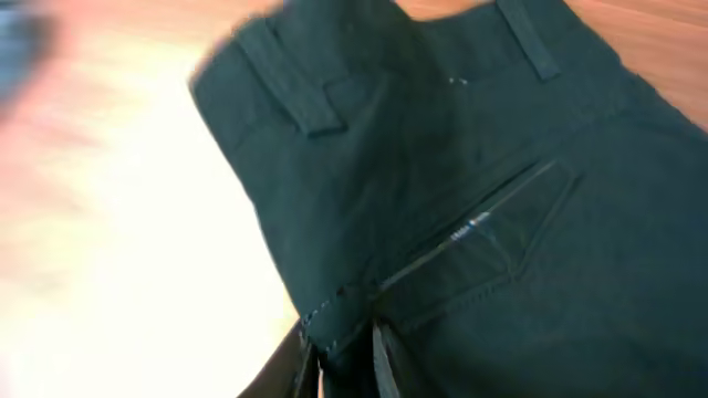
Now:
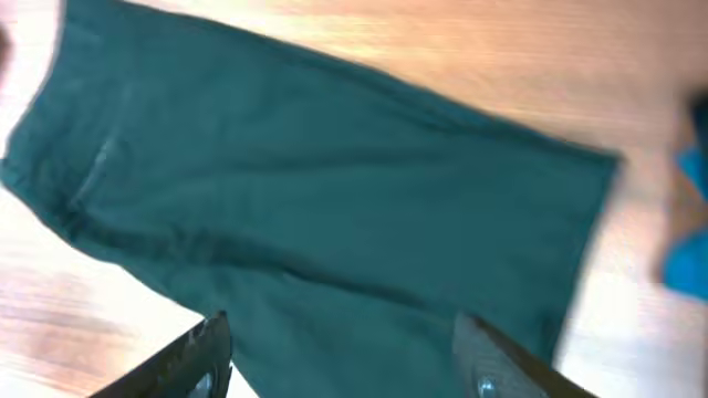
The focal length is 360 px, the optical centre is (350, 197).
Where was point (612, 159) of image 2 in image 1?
out of view
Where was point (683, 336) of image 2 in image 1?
out of view
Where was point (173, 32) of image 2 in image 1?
[293, 101]
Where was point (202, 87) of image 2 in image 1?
[314, 198]
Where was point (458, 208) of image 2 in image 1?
out of view
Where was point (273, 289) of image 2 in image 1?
out of view
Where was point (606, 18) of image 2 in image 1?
out of view
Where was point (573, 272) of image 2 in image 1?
out of view
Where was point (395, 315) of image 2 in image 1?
out of view
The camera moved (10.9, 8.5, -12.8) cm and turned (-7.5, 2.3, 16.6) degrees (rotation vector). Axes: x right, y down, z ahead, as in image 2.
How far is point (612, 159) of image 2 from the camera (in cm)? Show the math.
In image 1: out of view, so can't triangulate
Estimated depth ≈ 28.4 cm
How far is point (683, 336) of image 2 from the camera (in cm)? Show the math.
In image 1: out of view, so can't triangulate
Estimated depth ≈ 26.9 cm
